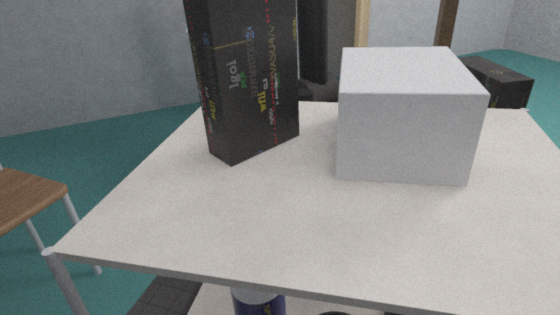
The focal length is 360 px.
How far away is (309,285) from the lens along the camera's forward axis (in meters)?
0.217

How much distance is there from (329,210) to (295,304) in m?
0.261

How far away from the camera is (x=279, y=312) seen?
409 millimetres

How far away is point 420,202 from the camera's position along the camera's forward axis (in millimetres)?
279

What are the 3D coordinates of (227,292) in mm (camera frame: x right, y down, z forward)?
(-75, 191, 507)

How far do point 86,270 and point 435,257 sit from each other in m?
1.732

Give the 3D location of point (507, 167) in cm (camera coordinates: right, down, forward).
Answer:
(20.0, 0.9, 31.5)

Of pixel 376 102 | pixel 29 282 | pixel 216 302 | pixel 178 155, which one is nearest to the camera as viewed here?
pixel 376 102

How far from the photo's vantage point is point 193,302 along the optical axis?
49.5 centimetres

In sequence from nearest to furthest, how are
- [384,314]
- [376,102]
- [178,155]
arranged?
[376,102] < [178,155] < [384,314]

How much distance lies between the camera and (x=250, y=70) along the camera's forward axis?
1.025 feet

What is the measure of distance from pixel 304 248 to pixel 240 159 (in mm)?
127

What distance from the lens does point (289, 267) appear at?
0.755 feet

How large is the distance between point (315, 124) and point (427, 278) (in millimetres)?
226

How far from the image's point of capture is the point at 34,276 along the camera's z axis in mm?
1585

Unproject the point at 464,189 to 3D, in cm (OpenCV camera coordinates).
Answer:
(14.9, 2.6, 29.1)

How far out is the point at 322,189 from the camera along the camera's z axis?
30.0 cm

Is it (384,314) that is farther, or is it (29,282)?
(29,282)

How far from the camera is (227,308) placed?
48.4 centimetres

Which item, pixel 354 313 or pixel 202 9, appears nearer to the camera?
pixel 202 9

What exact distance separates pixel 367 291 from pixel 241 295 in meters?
0.207

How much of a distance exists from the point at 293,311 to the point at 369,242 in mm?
276

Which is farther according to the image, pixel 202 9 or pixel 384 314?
pixel 384 314
